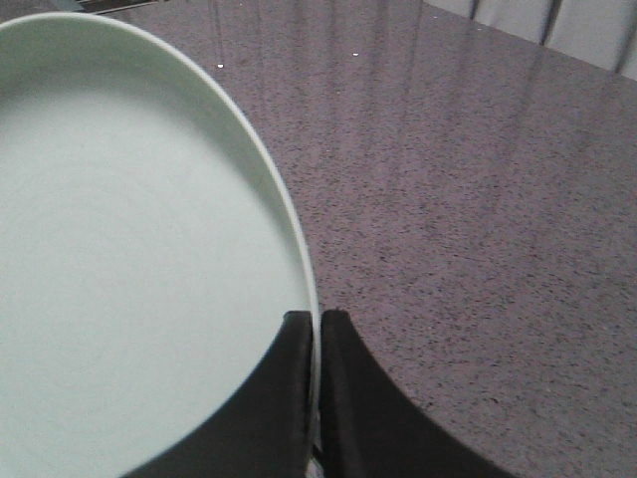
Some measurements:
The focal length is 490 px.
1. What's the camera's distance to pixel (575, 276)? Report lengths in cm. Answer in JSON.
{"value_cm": 39.9}
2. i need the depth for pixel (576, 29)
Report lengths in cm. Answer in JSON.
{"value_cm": 69.9}
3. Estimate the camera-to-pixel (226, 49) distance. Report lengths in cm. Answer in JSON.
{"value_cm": 72.7}
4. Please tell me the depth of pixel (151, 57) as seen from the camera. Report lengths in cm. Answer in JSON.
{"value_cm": 14.4}
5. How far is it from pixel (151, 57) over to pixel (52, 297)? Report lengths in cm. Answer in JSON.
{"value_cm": 8.3}
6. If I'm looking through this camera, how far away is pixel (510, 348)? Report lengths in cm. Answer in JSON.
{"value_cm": 34.6}
